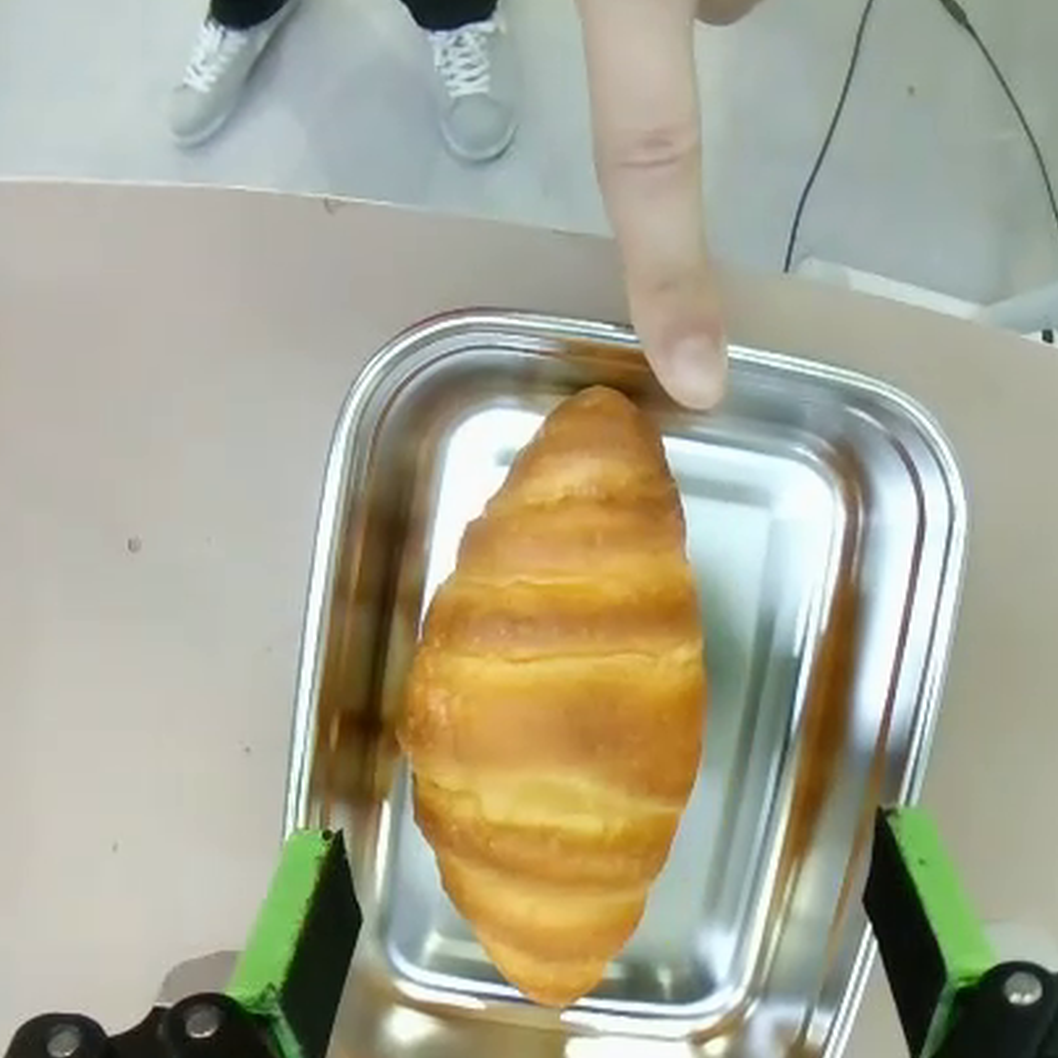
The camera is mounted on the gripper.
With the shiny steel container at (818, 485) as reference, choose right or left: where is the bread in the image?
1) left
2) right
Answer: 1)
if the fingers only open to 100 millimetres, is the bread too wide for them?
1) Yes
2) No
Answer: 2)
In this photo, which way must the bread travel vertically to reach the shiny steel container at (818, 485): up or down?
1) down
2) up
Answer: 2)
